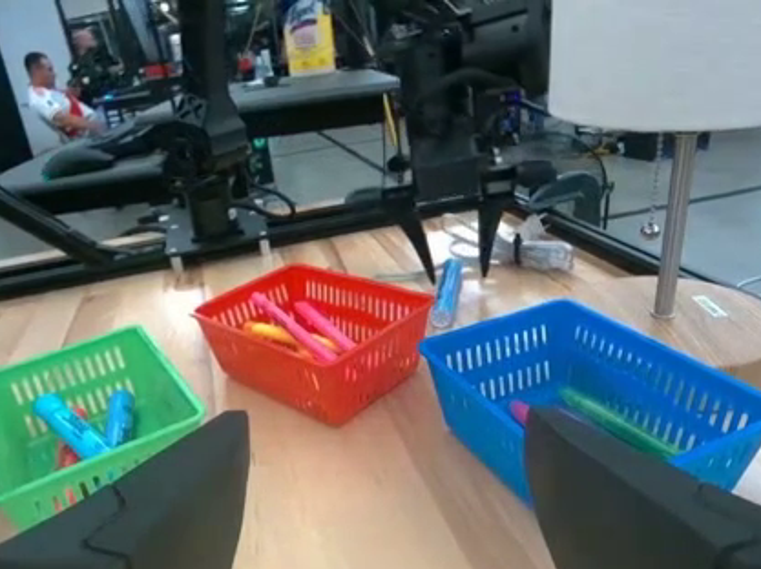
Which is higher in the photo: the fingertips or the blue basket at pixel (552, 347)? the blue basket at pixel (552, 347)
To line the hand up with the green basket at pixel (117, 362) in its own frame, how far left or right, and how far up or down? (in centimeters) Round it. 17 cm to the left, 12 cm down
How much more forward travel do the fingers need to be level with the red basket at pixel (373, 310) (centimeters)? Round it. 34 cm
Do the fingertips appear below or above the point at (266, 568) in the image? above
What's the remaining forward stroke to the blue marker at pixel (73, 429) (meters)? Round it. 0.22 m
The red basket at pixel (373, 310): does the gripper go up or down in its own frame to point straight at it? down
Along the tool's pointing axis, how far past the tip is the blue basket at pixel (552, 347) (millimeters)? 264 mm
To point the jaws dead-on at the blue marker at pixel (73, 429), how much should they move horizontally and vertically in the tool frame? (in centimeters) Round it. 17 cm to the left, 12 cm down
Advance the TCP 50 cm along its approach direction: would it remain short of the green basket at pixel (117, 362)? no
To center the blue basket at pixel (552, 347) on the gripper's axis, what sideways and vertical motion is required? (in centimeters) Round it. 13 cm to the right, 9 cm down
